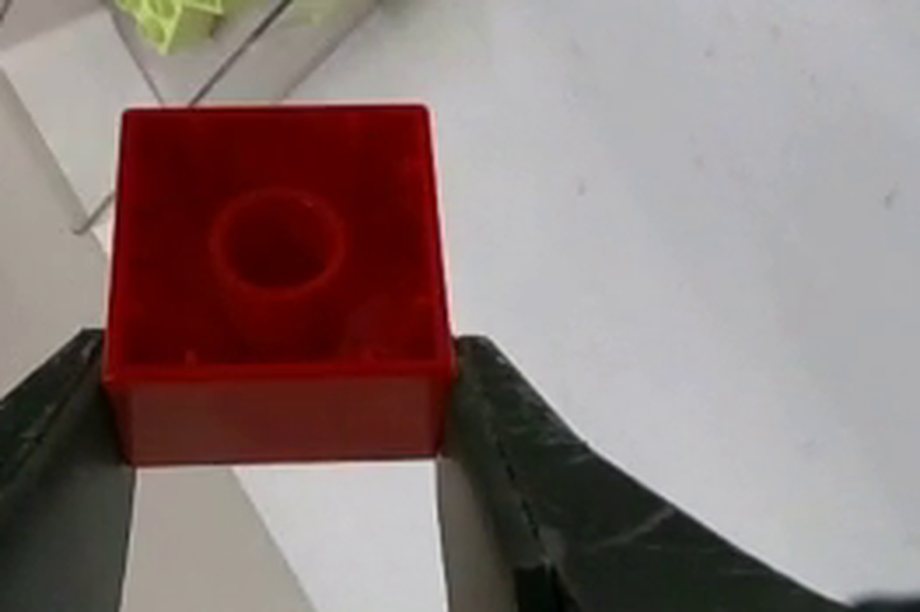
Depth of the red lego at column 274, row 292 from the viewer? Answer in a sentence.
The red lego at column 274, row 292 sits about 12.6 centimetres away.
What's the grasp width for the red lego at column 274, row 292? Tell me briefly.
Best guess: 3.1 centimetres.
